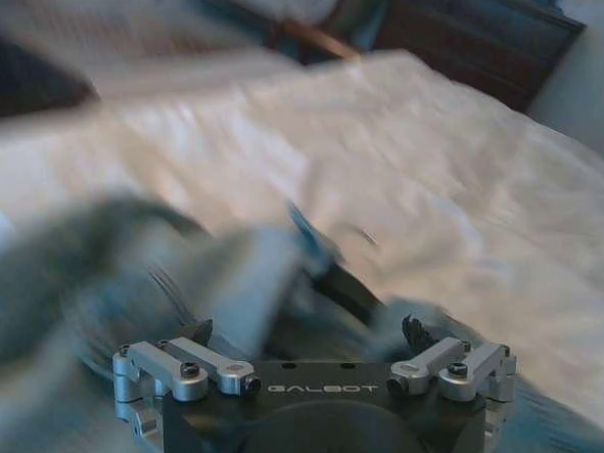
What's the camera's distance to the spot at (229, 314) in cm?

33.1

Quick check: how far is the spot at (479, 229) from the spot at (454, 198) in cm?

7.6

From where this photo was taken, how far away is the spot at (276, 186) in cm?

57.7

